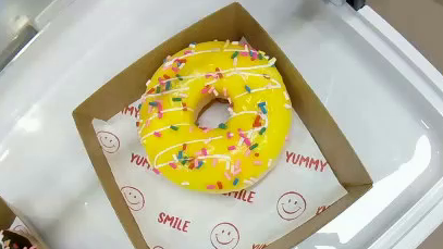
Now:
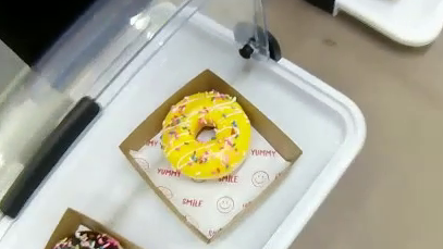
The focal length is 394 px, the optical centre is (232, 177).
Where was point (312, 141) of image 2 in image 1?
[393, 162]
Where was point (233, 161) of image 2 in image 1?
[247, 174]
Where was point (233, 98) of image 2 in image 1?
[271, 59]
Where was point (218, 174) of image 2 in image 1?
[219, 190]
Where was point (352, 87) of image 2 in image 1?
out of view
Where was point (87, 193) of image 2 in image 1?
[32, 170]
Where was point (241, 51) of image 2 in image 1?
out of view
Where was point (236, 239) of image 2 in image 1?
out of view
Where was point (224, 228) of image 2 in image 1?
out of view
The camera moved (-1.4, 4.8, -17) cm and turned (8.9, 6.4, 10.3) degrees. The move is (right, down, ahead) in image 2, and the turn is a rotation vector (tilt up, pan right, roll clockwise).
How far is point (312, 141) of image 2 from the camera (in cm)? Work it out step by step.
Same point in image 1: (393, 162)
Lens distortion: too large to triangulate
Depth by eye: about 40.8 cm
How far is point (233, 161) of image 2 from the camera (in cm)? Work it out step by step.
Same point in image 1: (247, 174)
Lens distortion: small
Without the rotation = (247, 174) rotated by (-8.9, -6.4, -10.3) degrees = (208, 237)
Shift in y = 237 - 161 = 76 px
Pixels from centre = 237 - 177 = 60 px
Depth = (focal length * move down - pixels from centre * move ahead) / shift = (394 * 4.8 - 60 * (-17)) / 76 = (1891.2 - (-1020)) / 76 = 2911.2 / 76 = 38.3 cm
